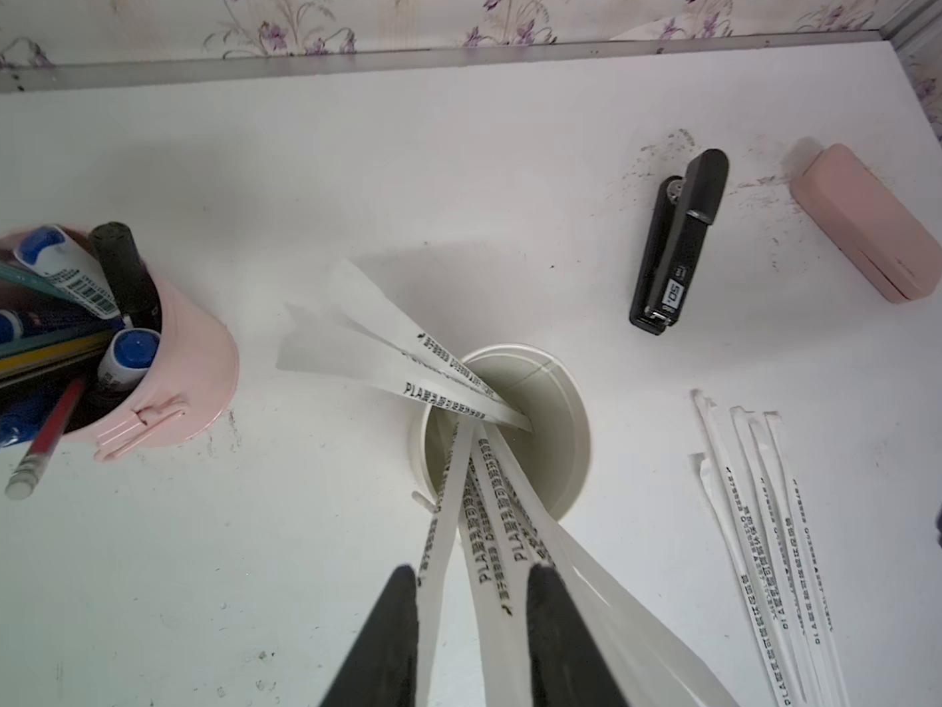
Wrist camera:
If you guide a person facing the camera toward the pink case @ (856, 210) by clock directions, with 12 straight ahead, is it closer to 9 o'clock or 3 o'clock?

9 o'clock

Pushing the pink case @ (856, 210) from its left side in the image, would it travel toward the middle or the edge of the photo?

The edge

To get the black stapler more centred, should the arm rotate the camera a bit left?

No

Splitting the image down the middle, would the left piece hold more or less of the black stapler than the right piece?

Less

